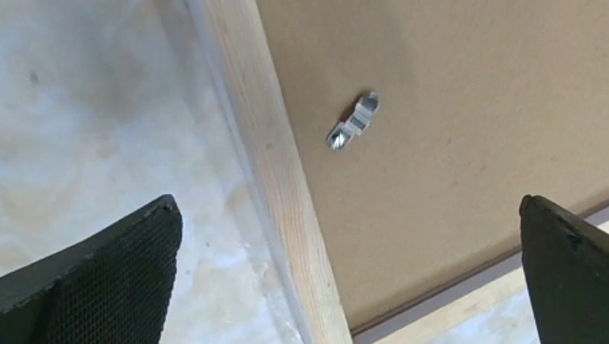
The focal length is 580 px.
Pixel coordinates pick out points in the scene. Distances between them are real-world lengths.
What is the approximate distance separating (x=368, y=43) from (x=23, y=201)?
0.11 metres

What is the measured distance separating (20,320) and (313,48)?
119 mm

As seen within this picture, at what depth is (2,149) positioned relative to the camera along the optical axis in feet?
0.55

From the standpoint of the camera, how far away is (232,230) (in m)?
0.21

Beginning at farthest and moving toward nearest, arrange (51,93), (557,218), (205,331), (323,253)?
(205,331) → (323,253) → (51,93) → (557,218)

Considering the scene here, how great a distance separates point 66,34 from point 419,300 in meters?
0.17

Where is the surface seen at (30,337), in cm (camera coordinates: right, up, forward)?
(-3.7, -2.2, 8.2)

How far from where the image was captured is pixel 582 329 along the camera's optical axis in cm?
10.7

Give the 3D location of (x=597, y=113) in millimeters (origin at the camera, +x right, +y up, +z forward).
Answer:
(122, 24, 231)

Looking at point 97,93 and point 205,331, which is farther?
point 205,331

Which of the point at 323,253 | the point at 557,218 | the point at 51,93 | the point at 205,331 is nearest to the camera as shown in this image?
the point at 557,218

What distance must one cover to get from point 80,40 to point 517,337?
0.835 ft

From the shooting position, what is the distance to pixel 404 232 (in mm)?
222

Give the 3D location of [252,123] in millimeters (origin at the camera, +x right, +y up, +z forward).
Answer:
(-15, 14, 172)

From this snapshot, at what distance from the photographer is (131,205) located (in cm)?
19.0

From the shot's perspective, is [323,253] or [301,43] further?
[323,253]

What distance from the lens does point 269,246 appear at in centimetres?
21.1

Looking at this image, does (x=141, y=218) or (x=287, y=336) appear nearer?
(x=141, y=218)

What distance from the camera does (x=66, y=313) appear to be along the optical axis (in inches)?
3.61

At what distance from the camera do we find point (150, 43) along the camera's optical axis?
168 mm

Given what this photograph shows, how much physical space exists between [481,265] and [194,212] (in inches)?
4.97

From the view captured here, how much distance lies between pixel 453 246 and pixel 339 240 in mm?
55

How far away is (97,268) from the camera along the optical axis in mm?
103
